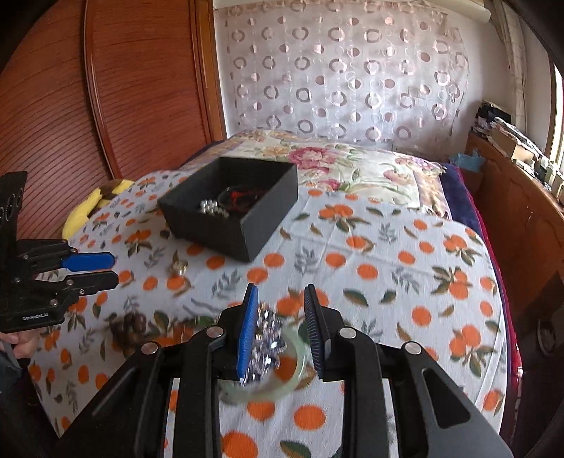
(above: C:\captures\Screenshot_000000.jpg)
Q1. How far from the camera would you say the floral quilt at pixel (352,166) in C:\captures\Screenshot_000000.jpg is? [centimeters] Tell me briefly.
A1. About 98.5 cm from the camera.

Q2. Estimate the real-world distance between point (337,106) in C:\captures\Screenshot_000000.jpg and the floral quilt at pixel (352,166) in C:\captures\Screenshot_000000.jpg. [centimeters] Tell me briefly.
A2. Approximately 108.6 cm.

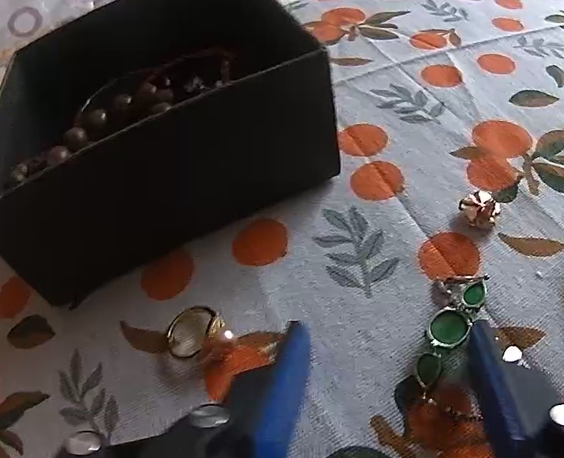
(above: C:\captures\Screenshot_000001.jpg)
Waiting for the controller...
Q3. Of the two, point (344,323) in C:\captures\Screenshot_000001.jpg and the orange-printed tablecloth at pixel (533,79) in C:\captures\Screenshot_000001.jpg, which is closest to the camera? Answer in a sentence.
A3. I'd say point (344,323) in C:\captures\Screenshot_000001.jpg.

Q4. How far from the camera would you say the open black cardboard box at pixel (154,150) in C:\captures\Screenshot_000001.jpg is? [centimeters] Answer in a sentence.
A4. I'd estimate 12.7 cm.

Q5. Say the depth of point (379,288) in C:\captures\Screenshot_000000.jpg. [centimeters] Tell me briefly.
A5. Around 18.6 cm.

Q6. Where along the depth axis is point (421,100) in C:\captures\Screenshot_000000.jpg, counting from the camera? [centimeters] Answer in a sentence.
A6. That's 128.4 cm.

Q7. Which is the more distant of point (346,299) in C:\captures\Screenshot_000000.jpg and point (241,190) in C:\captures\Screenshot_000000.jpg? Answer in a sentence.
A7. Point (241,190) in C:\captures\Screenshot_000000.jpg is the farther one.

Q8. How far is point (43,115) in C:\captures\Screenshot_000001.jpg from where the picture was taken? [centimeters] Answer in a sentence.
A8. It's 20.4 cm away.

